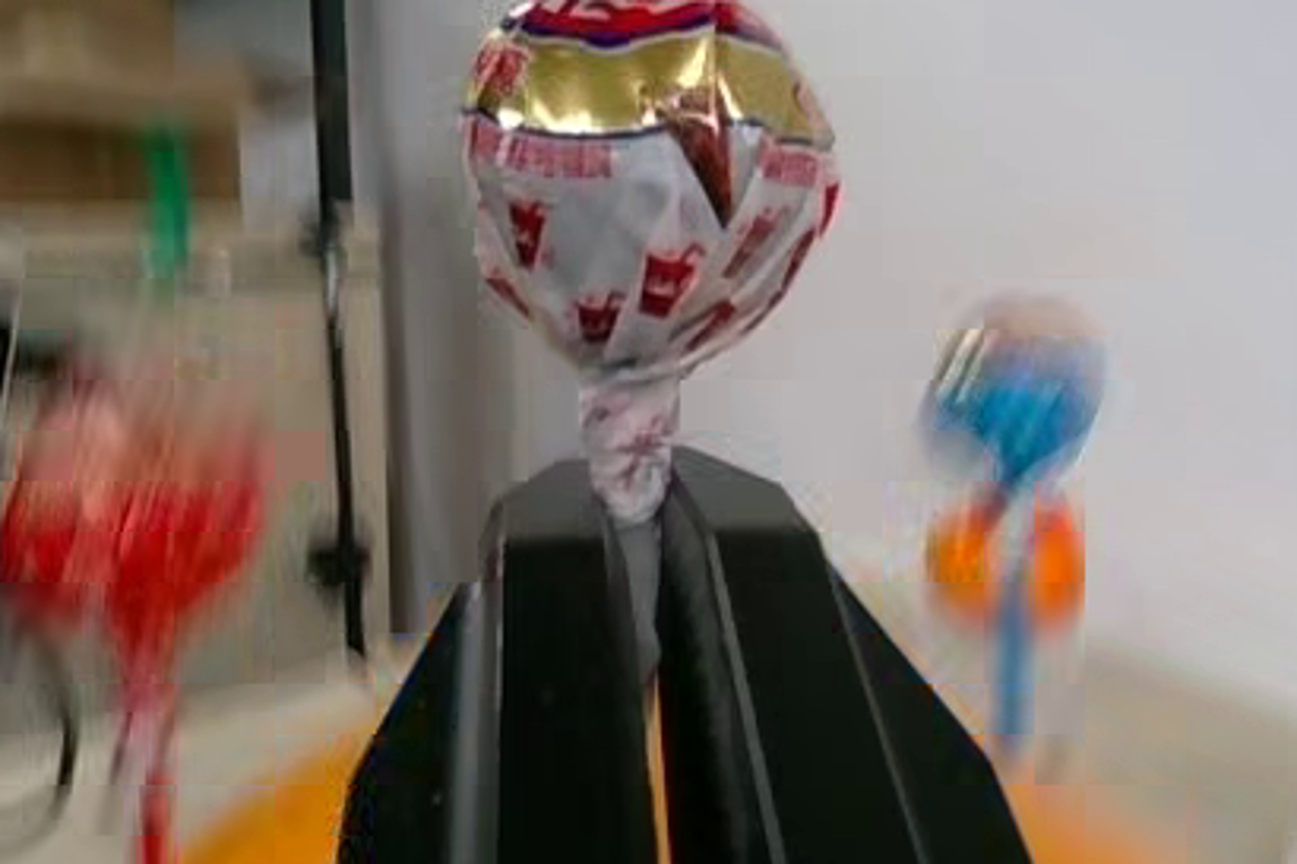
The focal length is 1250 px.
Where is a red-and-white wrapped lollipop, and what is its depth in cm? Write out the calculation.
Pixel: (643, 194)
Endpoints: (505, 302), (826, 124)
Size in the image = √((826 − 505)² + (302 − 124)²) = 367 px
Physical size ≈ 2.6 cm
Depth = focal length × physical size / size in the image = 1250 × 2.6 / 367 = 8.9 cm
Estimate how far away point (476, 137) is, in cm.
8.9
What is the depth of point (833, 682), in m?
0.067
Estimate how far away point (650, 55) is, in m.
0.085
